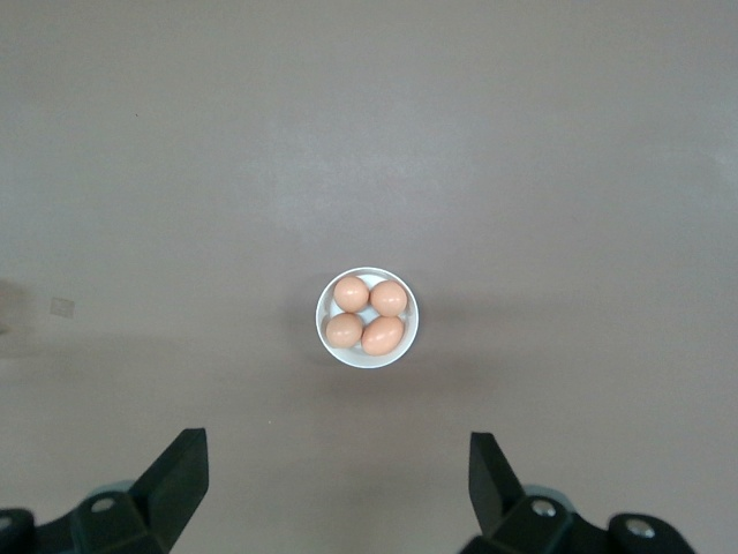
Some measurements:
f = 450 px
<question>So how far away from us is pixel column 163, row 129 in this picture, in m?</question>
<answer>~0.542 metres</answer>
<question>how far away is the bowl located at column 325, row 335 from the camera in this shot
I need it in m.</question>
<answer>~0.527 metres</answer>
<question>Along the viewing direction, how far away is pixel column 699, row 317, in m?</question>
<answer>~0.557 metres</answer>
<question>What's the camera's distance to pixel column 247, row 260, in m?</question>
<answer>~0.557 metres</answer>
